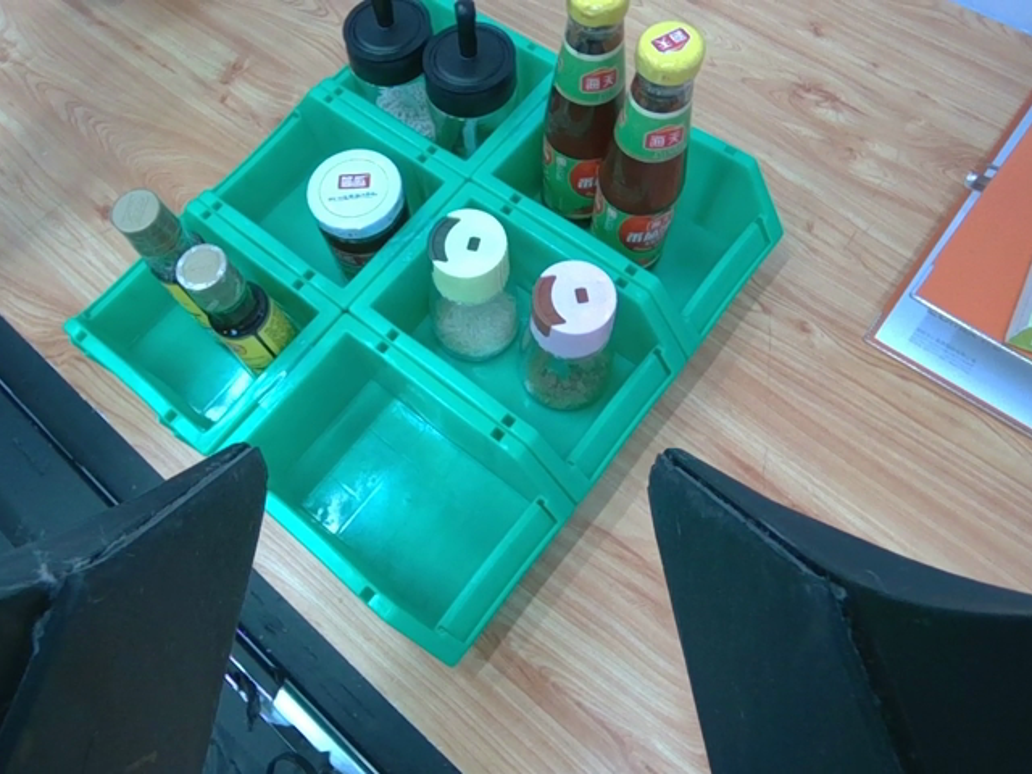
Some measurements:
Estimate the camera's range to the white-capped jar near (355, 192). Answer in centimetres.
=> I'd say 43.8 cm.
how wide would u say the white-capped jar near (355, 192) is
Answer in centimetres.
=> I'd say 5.9 cm.
